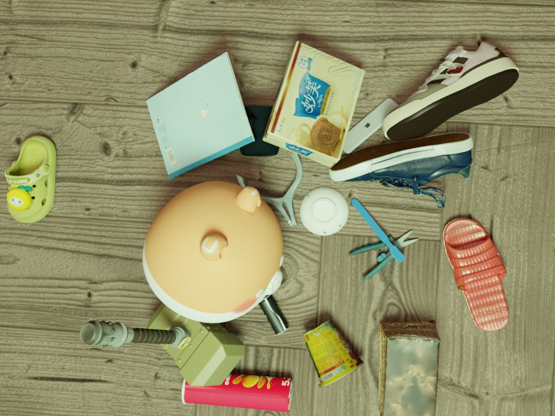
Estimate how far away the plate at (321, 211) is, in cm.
111.6
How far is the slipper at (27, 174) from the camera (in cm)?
112.4
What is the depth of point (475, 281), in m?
1.05
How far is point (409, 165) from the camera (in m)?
1.02
